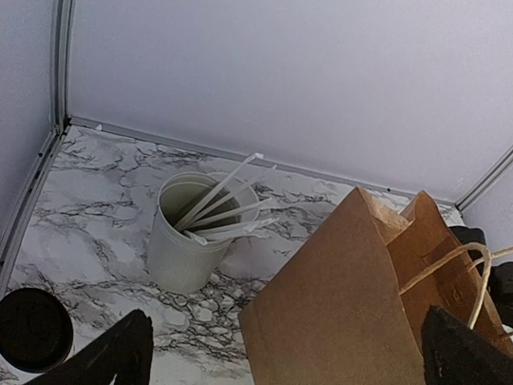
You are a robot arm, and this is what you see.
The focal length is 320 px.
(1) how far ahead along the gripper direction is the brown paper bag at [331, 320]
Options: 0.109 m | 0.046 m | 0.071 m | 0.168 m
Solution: 0.109 m
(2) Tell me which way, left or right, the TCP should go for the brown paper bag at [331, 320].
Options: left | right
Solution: right
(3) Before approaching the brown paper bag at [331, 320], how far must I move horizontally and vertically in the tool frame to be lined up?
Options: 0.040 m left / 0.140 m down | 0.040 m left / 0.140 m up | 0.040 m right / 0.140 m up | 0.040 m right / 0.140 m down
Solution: 0.040 m right / 0.140 m down
